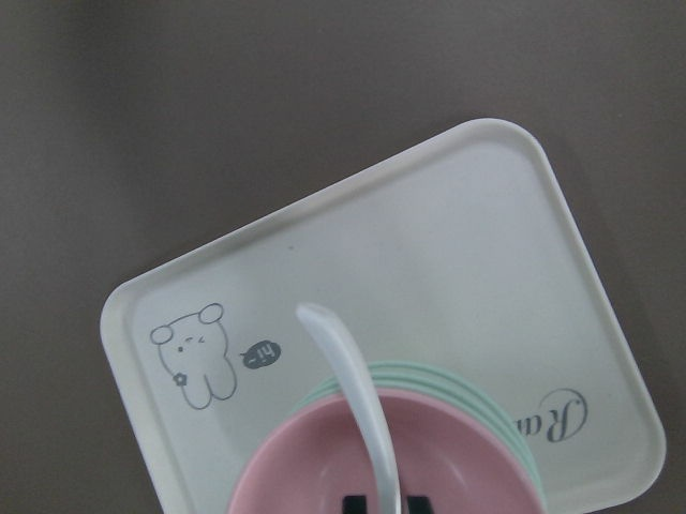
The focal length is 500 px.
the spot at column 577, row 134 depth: 27.1 cm
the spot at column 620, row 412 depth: 26.9 cm
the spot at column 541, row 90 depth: 27.5 cm
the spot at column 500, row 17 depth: 27.9 cm
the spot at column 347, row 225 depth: 30.6 cm
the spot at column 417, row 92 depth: 29.2 cm
